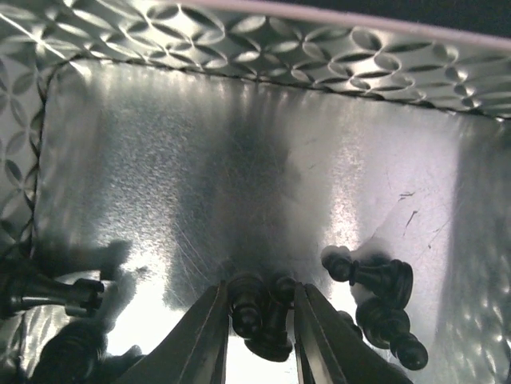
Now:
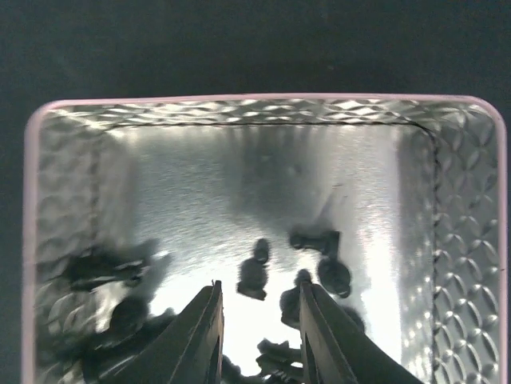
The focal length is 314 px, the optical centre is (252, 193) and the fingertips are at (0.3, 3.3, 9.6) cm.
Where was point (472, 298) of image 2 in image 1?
out of view
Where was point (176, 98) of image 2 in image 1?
out of view
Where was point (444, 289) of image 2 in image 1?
out of view
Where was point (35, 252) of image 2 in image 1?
out of view
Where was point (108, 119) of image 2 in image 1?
[70, 39]
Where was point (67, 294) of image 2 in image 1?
out of view
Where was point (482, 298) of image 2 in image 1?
out of view
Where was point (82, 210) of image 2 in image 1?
[12, 183]
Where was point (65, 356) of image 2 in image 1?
out of view
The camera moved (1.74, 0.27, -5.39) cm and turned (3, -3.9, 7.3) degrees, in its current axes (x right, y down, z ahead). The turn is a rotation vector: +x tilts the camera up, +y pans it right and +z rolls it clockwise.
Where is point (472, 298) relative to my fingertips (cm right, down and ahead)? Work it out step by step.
Match in image 1: out of view, so can't triangulate
Depth by eye: about 12.3 cm
Right of the camera: about 8.8 cm
Down from the camera: about 4.2 cm
Offset = (right, down, depth) - fingertips = (8.8, 4.2, 12.3) - (0.3, 3.3, 9.6) = (8.5, 0.9, 2.7) cm
If I closed now, would that point be between the fingertips? no
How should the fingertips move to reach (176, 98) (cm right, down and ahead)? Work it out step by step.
Match in image 1: out of view, so can't triangulate
Depth by eye: about 11.3 cm
Right of the camera = (x - centre x) * depth / focal length = (176 - 252) * 11.3 / 314 = -2.7 cm
Down from the camera = (y - centre y) * depth / focal length = (98 - 193) * 11.3 / 314 = -3.4 cm
Offset = (right, down, depth) - fingertips = (-2.7, -3.4, 11.3) - (0.3, 3.3, 9.6) = (-3.0, -6.7, 1.7) cm
If I closed now, would that point be between the fingertips? no
